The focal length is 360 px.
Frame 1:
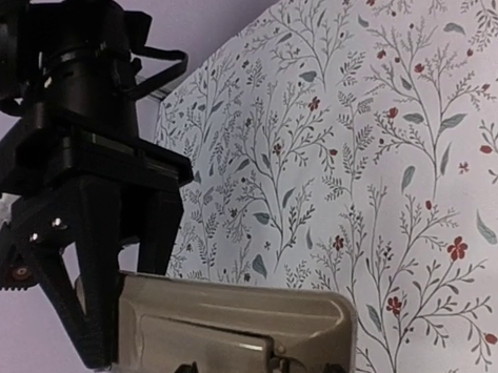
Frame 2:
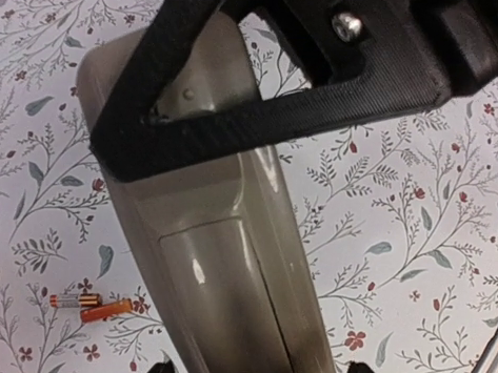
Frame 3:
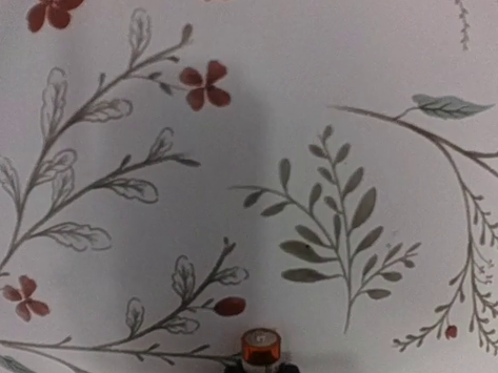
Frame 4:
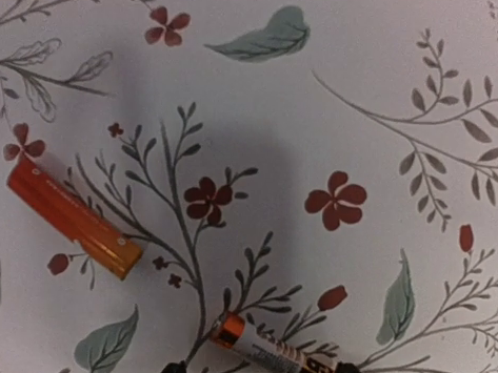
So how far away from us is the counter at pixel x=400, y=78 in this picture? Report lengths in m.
0.096 meters
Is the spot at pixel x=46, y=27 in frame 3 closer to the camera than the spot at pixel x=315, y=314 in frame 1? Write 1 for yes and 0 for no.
1
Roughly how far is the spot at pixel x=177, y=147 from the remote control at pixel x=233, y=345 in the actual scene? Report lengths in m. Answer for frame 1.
0.614 meters
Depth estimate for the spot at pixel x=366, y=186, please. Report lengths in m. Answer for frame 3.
0.088 meters
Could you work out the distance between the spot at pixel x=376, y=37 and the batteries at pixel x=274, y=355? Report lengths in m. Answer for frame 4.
0.096 meters
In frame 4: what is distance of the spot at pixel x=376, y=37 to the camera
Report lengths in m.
0.094 meters
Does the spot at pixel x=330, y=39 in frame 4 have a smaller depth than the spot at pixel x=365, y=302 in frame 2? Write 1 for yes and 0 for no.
1
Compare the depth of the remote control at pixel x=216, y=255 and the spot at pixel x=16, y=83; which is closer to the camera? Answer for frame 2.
the remote control at pixel x=216, y=255
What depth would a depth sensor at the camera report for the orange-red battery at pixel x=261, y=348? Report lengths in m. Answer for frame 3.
0.087 meters
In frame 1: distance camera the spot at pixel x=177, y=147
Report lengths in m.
0.691 meters
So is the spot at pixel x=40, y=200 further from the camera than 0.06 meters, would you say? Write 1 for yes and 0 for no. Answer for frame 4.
1
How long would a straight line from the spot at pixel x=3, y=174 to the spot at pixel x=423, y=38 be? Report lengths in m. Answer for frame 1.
0.384 meters
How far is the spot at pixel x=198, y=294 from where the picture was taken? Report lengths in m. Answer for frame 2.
0.093 meters
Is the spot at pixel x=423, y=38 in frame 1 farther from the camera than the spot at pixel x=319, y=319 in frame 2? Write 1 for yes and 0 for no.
1
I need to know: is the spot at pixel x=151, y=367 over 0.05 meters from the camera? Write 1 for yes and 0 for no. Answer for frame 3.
1
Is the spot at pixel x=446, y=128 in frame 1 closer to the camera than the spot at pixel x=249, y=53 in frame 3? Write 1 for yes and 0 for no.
0
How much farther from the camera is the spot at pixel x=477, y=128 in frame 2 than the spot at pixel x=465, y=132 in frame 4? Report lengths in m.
0.264 meters
